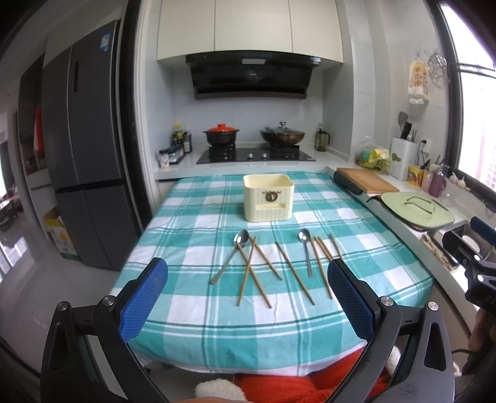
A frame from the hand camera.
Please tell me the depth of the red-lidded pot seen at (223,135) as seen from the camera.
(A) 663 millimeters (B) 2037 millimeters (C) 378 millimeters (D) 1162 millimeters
(D)
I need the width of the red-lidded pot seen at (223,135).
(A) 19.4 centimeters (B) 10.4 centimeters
(A)
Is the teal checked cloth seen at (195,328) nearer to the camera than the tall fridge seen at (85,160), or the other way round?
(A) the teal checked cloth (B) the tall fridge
(A)
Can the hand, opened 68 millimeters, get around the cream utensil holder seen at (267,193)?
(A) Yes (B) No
(B)
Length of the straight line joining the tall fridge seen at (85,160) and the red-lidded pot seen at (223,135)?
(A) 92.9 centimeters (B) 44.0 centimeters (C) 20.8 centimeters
(A)
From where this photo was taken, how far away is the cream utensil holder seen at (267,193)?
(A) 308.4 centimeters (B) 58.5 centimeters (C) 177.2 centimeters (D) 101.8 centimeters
(B)
